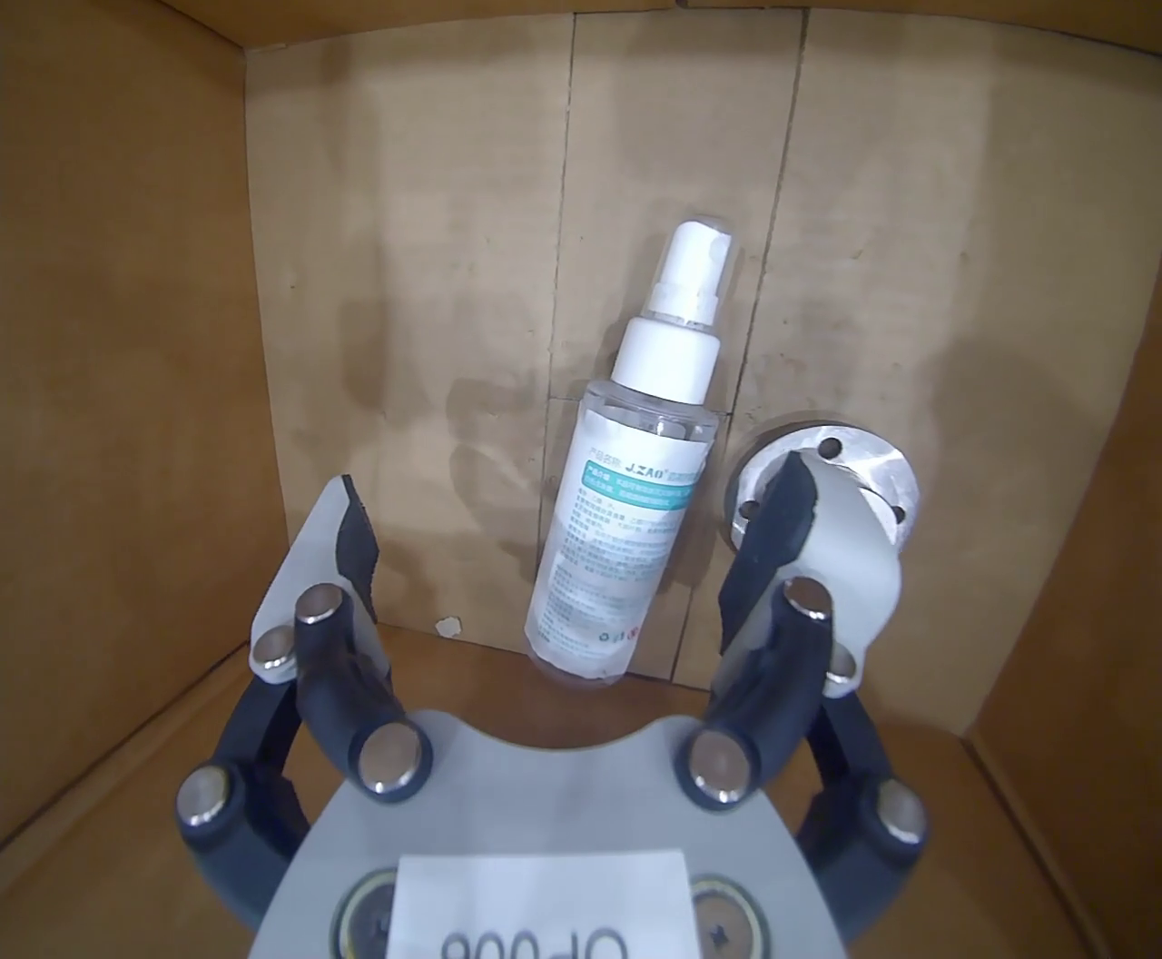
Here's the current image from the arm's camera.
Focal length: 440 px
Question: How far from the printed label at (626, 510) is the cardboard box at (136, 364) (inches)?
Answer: 5.9

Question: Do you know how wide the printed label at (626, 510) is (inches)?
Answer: 1.3

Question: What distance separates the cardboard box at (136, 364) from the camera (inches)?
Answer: 4.9

